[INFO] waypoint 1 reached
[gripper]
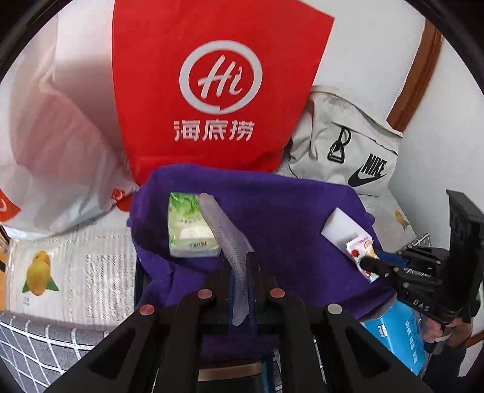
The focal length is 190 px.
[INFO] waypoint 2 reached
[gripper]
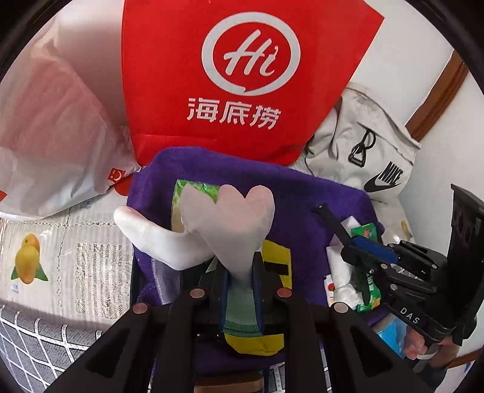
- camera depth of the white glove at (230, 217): 9.4cm
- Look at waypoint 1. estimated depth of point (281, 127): 22.4cm
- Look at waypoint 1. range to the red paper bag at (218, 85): 15.8cm
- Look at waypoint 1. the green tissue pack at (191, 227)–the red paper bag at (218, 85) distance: 15.2cm
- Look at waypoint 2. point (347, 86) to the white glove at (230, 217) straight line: 26.5cm
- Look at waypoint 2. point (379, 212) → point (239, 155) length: 33.5cm
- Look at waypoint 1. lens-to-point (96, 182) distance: 17.5cm
